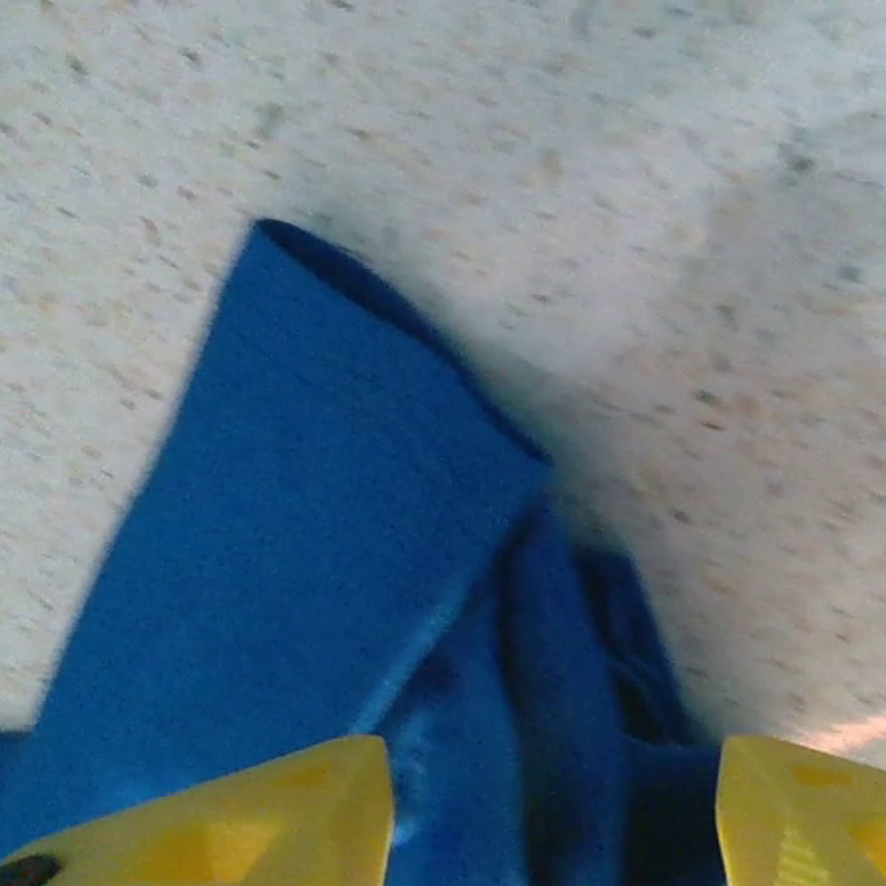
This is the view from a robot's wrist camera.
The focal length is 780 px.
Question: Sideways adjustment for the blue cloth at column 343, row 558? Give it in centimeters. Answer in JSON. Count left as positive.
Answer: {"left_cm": 4.1}

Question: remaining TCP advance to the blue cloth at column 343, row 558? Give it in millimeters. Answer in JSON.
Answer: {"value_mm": 64}

